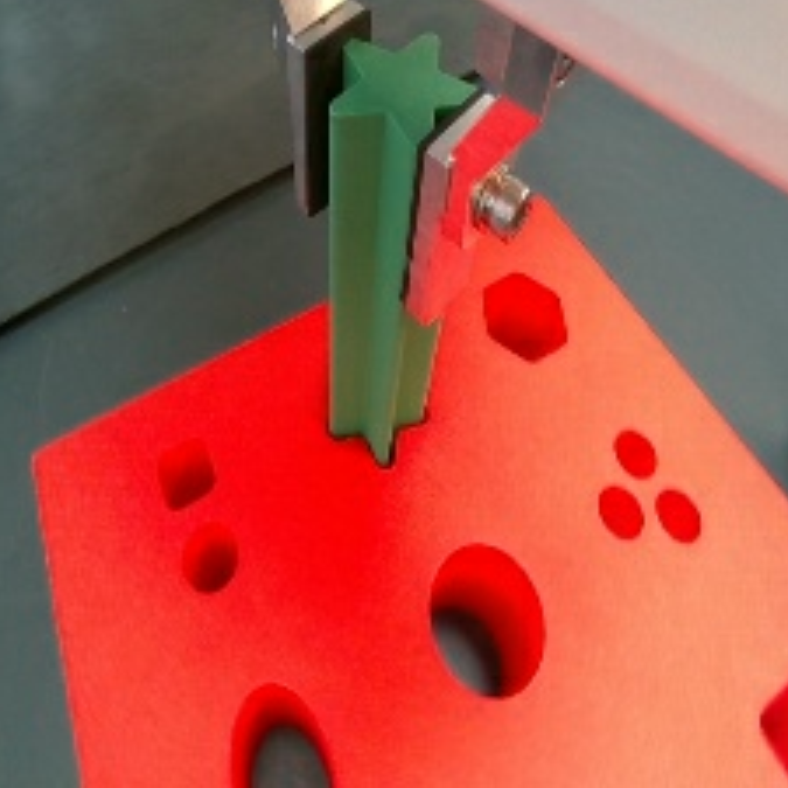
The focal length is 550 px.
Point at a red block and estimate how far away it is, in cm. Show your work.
Position in the image: (681, 551)
Opposite edges: (40, 495), (782, 495)
Size in the image = 782 − 40 = 742 px
Physical size ≈ 25.5 cm
Distance from the camera = focal length × physical size ÷ size in the image = 550 × 25.5 ÷ 742 = 18.9 cm
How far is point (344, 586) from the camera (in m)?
0.169
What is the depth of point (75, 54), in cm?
26.8
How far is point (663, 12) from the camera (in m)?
0.064
